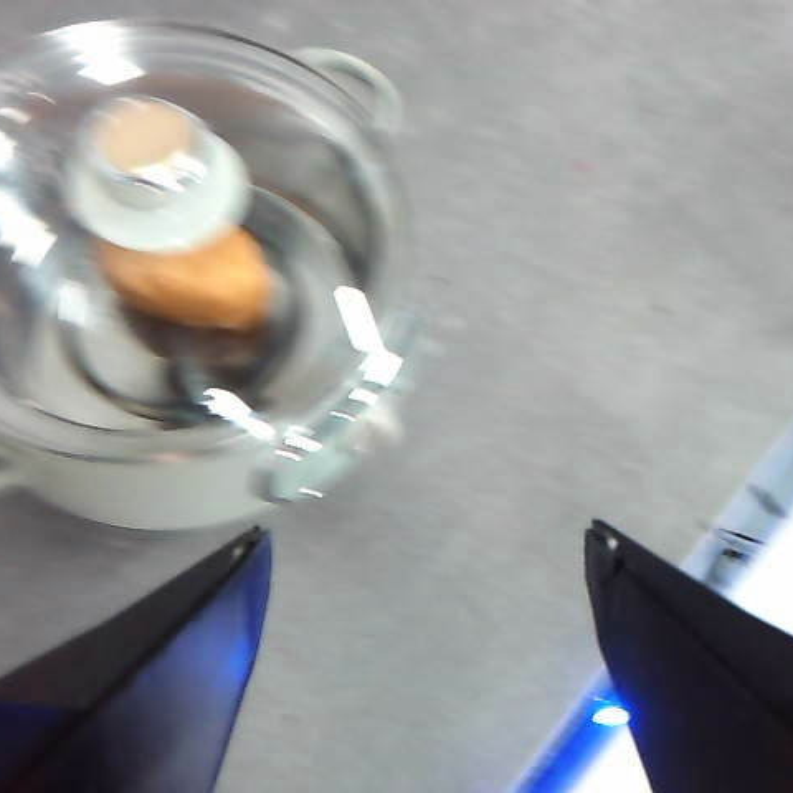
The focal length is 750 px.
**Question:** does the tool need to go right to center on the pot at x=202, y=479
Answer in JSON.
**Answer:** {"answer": false}

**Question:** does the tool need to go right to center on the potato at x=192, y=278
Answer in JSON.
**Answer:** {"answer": false}

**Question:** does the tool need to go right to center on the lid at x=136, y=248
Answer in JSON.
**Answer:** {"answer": false}

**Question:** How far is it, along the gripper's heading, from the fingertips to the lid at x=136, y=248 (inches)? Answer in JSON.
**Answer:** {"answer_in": 8.1}

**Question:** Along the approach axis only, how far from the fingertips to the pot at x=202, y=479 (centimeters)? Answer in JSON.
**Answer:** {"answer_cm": 19.3}

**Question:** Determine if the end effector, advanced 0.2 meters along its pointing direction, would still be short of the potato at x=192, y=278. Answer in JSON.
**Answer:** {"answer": true}

